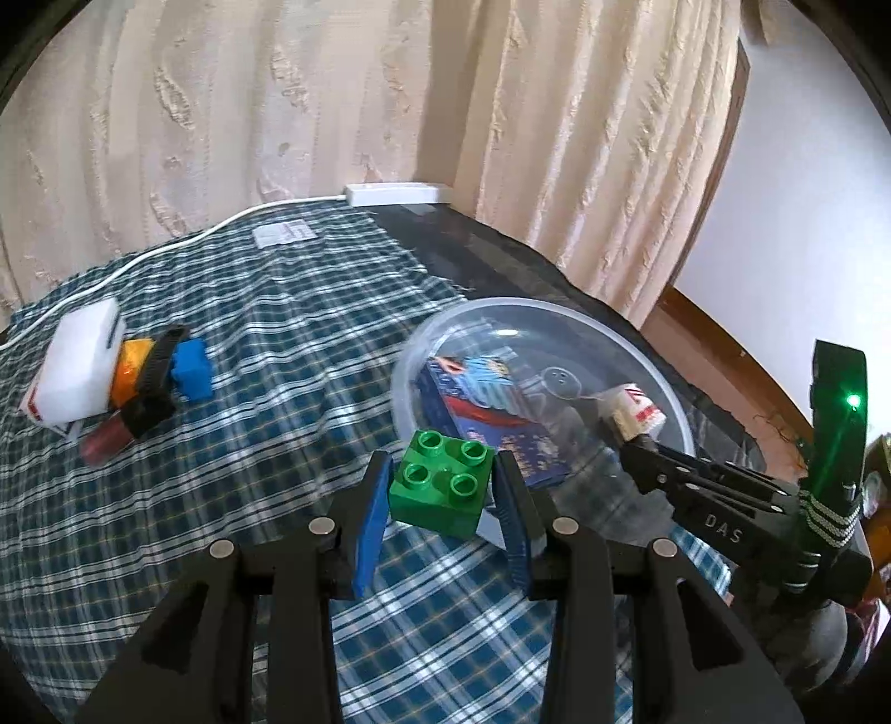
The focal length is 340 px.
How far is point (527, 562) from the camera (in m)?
0.070
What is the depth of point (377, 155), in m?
0.480
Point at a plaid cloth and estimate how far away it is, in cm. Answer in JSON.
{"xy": [304, 328], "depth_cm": 27.7}
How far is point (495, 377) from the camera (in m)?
0.222
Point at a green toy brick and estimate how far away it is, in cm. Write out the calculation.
Position in the image: (437, 488)
Edge pixels: (398, 469), (485, 495)
Span in the image = √((485 − 398)² + (495 − 469)²) = 91 px
Real span ≈ 3.0 cm
Depth = focal length × real span / span in the image = 340 × 3.0 / 91 = 11.2 cm
